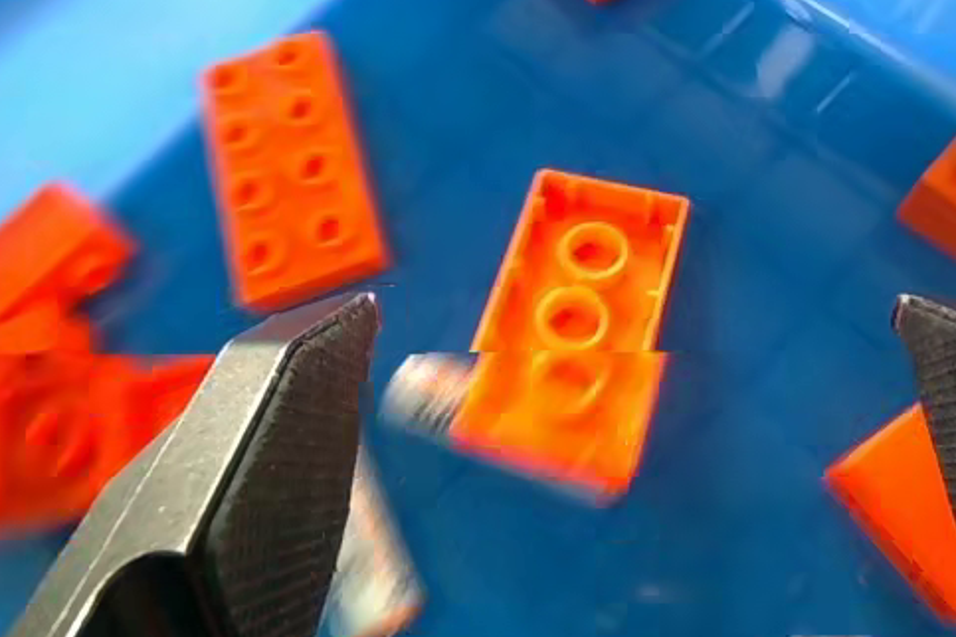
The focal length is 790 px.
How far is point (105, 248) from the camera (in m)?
0.17
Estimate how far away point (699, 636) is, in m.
0.13
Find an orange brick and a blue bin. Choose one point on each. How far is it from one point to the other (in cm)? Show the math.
Orange brick: at (284, 151), depth ≈ 16.9 cm
Blue bin: at (741, 95), depth ≈ 17.0 cm
Gap across the image ≈ 10.0 cm
Depth gap = 17.0 − 16.9 = 0.1 cm
Distance = √(gap across the image² + depth gap²) = √(10.0² + 0.1²) = 10.0 cm
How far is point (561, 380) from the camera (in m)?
0.14
